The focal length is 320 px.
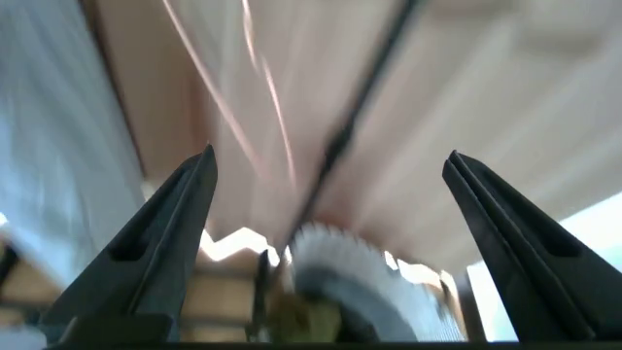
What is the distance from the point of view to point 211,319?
2.953ft

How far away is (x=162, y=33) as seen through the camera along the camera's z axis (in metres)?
0.52

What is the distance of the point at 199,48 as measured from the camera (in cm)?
54.3

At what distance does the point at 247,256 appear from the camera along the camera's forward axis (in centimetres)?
101.7

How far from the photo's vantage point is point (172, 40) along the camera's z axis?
1.729ft

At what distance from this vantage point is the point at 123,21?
0.49 metres

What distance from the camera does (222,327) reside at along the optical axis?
902 mm
